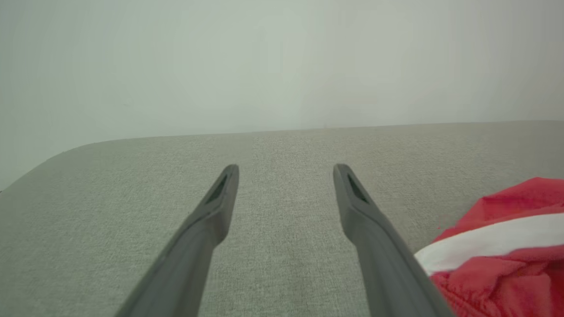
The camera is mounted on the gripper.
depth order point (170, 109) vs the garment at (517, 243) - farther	point (170, 109)
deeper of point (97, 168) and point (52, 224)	point (97, 168)
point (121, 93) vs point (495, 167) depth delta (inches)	7.8
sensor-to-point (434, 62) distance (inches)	20.2
